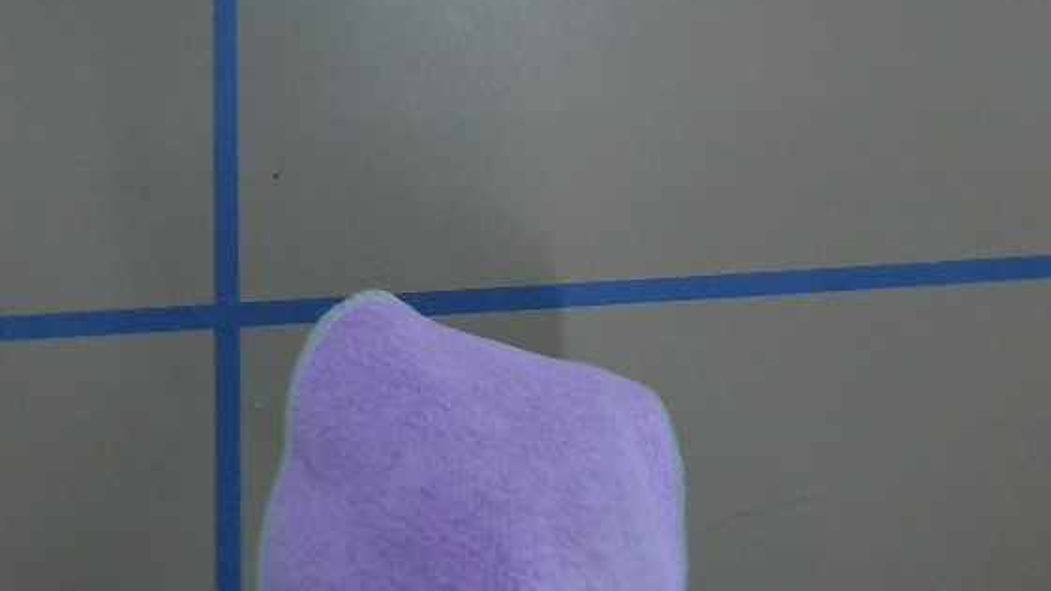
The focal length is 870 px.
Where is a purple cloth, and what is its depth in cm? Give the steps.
Pixel: (415, 522)
Endpoints: (285, 446), (683, 586)
Size in pixels = sqrt((683 - 285)**2 + (586 - 446)**2) = 422 px
True size ~ 10.9 cm
Distance from the camera = focal length * true size / size in pixels = 870 * 10.9 / 422 = 22.5 cm
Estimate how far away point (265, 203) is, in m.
0.362
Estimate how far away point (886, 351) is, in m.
0.368
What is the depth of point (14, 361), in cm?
34.7
